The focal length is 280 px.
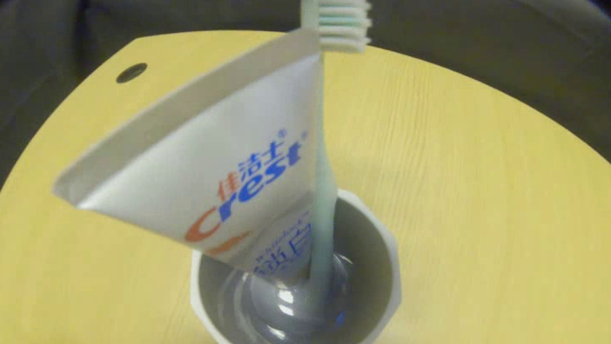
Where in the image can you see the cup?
[295, 309]

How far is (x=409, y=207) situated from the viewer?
22.3 cm

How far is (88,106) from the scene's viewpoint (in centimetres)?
31.6

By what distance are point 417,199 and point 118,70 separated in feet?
1.67

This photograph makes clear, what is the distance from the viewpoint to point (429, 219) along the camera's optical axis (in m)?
0.22

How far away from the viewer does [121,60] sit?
0.39 meters

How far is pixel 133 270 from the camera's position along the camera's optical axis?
191 mm

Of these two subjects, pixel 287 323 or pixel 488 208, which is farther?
pixel 488 208

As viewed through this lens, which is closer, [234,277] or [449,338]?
[234,277]

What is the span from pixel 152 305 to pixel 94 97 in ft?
1.25

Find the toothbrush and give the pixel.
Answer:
(322, 166)

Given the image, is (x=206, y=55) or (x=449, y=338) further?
(x=206, y=55)

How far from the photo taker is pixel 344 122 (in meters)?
0.27

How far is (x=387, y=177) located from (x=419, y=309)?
0.13 metres

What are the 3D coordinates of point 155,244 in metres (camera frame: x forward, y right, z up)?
(0.204, -0.133, -0.066)

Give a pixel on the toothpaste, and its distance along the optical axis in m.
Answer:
(206, 175), 0.043 m

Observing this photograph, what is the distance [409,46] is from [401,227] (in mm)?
389

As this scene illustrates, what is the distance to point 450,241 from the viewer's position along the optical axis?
0.21 meters

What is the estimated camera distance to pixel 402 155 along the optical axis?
0.25 m

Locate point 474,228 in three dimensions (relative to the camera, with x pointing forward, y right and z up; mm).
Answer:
(215, 160, -52)
